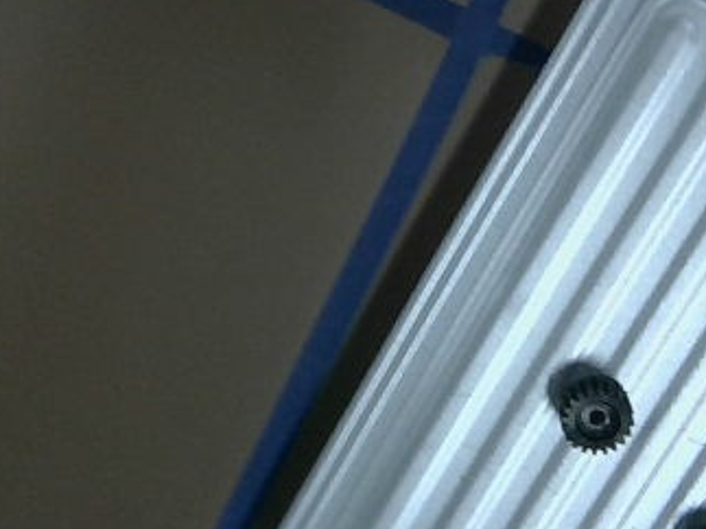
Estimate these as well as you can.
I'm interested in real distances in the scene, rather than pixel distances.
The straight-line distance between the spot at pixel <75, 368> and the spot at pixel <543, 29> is 6.7 inches.
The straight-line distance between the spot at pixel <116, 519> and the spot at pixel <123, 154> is 4.5 inches.
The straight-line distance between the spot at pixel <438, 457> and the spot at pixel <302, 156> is 3.9 inches.
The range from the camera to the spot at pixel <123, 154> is 11.9 inches.
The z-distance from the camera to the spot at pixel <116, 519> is 13.0 inches.
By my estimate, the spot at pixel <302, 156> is 11.7 inches from the camera.
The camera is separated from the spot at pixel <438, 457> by 12.3 inches.
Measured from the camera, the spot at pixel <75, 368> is 12.6 inches away.
